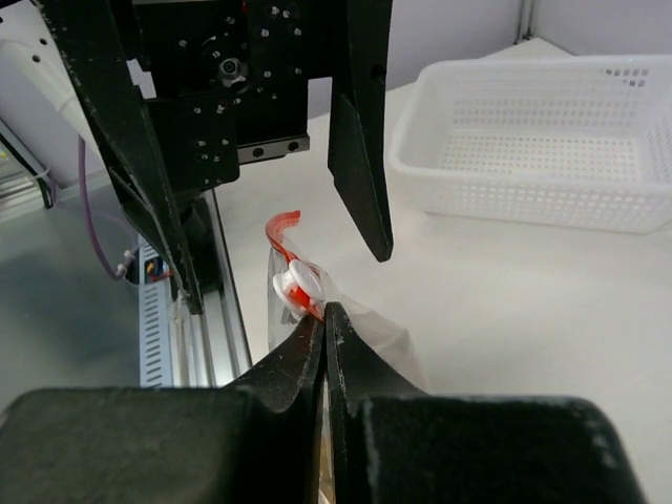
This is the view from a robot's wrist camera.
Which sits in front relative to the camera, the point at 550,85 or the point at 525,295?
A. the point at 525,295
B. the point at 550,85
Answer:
A
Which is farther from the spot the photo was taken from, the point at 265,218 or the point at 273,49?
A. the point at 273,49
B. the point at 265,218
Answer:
B
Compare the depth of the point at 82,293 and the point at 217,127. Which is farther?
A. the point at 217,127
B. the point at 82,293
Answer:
B
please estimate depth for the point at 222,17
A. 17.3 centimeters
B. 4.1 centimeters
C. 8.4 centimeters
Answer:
A
